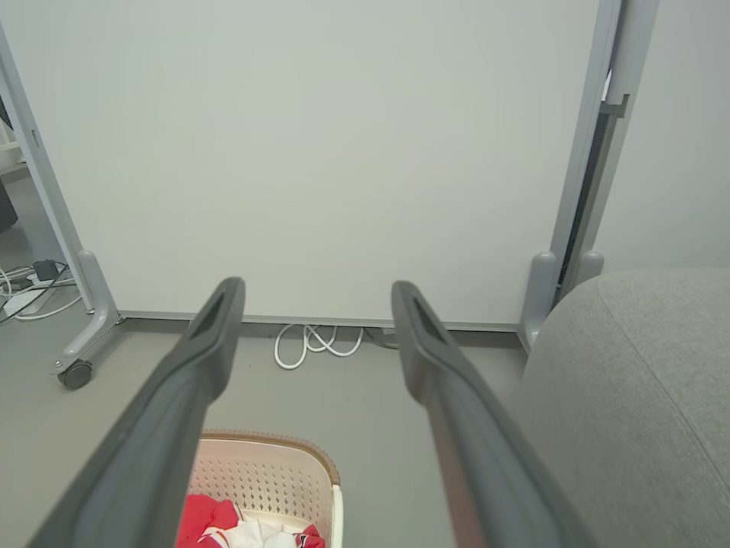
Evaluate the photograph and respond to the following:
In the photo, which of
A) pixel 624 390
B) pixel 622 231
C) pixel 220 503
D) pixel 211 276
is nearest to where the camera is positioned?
pixel 624 390

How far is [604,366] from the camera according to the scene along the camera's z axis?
357mm

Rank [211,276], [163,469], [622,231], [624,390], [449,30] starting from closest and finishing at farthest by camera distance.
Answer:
[163,469]
[624,390]
[449,30]
[622,231]
[211,276]

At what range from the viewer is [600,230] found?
2.252 ft

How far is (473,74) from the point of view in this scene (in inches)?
22.56

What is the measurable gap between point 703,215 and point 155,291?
106.5 centimetres

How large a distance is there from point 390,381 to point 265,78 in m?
0.603

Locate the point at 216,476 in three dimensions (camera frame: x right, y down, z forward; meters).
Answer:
(-0.204, 0.278, 0.489)

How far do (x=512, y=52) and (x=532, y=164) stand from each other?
0.564 ft

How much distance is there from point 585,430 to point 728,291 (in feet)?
0.636

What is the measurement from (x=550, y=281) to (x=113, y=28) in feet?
2.903

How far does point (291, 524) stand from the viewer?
49.9 cm

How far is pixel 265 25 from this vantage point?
1.797 ft

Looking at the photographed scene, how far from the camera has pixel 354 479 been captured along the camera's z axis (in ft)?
1.903

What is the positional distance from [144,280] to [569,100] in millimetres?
882

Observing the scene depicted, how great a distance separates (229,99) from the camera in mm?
601

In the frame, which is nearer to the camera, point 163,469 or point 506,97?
point 163,469

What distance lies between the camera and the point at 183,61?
57.4 cm

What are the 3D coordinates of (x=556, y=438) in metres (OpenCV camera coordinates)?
(0.195, 0.169, 0.402)

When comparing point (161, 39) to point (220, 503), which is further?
point (161, 39)

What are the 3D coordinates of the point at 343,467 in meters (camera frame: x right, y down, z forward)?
(-0.035, 0.311, 0.597)

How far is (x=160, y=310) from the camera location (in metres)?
0.837

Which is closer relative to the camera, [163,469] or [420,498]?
[163,469]
